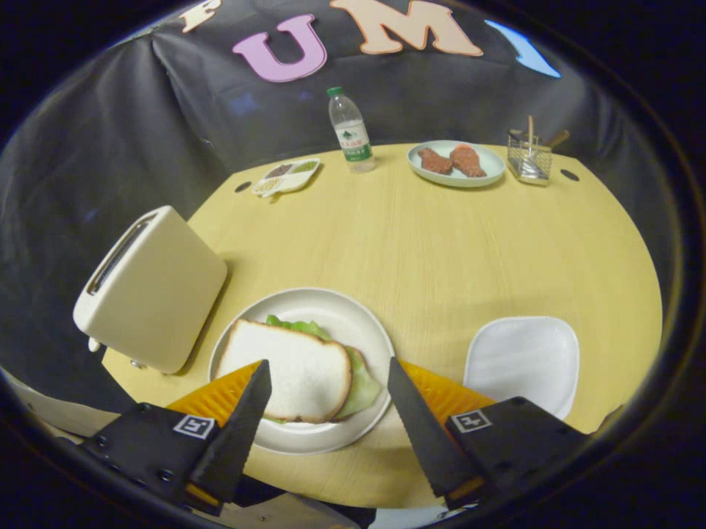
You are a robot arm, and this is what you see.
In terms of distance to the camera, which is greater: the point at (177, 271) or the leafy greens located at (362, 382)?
The point at (177, 271)
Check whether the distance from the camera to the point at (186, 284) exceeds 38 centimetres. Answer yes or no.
No
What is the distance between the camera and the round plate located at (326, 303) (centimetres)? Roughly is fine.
About 28 centimetres
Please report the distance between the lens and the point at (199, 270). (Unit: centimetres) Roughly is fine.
About 28 centimetres
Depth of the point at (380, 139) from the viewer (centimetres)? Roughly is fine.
About 65 centimetres
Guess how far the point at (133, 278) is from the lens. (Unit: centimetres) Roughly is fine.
About 18 centimetres
